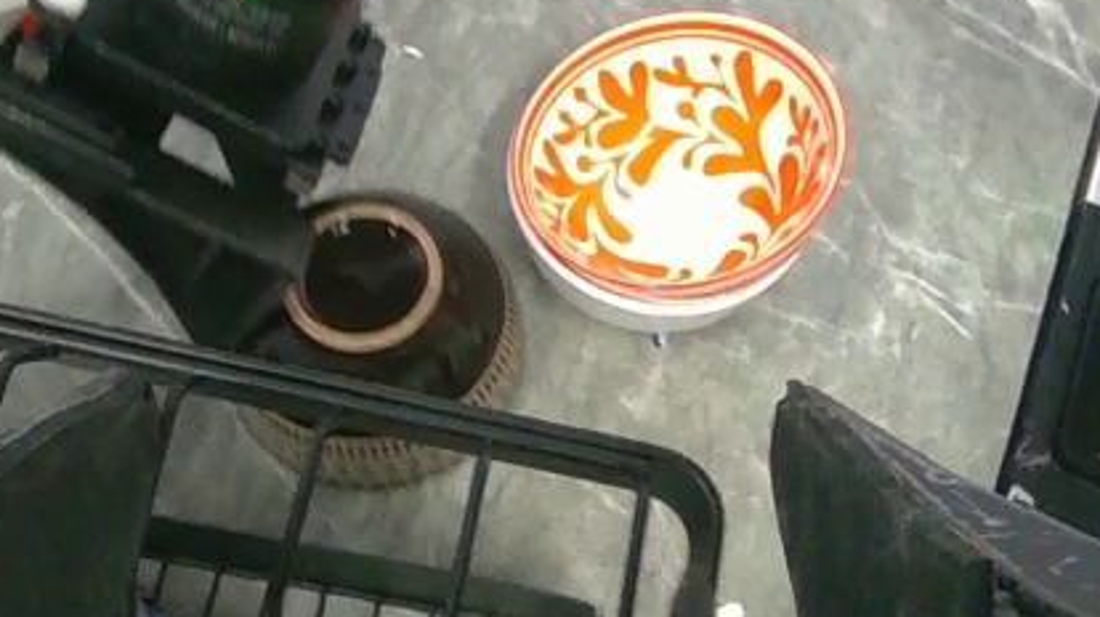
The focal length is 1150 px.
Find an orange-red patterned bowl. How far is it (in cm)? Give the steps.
Location: (681, 152)
Edges: (526, 244), (835, 89)
Span in pixels = sqrt((835 - 526)^2 + (244 - 89)^2) = 346 px
True span: about 12.0 cm
Distance from the camera = focal length * true span / span in pixels = 1150 * 12.0 / 346 = 39.9 cm
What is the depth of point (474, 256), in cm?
41.9
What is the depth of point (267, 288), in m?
0.35
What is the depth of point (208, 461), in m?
0.41
